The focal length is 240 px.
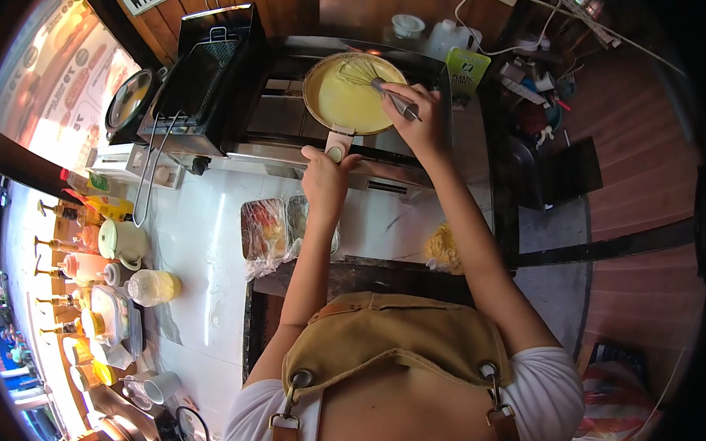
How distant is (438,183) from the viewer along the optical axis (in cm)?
34.1

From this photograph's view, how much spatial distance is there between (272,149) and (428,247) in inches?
15.27

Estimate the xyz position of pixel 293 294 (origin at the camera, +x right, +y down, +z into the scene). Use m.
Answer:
(-0.091, 0.115, 0.357)

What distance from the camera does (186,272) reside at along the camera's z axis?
1.721ft

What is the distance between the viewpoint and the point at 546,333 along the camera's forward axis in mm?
196

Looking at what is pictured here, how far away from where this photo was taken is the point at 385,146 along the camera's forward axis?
585mm

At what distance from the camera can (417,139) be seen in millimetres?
316

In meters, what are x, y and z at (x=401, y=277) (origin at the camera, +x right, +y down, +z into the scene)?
(0.111, 0.131, 0.542)

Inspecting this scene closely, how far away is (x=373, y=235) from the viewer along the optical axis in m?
0.556

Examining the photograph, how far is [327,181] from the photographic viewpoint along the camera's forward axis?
35.1cm

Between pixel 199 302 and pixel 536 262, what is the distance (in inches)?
59.95

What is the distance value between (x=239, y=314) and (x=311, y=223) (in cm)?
34.8

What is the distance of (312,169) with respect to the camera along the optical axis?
0.364 m

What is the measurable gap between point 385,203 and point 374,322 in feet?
1.193

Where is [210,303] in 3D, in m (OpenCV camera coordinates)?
(-0.359, 0.210, 0.514)

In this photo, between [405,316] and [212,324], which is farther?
[212,324]

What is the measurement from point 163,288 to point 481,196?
2.737ft

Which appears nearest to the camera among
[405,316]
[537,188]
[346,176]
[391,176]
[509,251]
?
[405,316]

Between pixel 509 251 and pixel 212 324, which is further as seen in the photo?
pixel 509 251

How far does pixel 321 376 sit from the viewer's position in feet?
0.637

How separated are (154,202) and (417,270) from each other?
0.747 m

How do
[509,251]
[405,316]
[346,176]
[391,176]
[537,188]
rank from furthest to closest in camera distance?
[537,188] > [509,251] > [391,176] > [346,176] > [405,316]

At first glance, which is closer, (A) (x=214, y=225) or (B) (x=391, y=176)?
(B) (x=391, y=176)
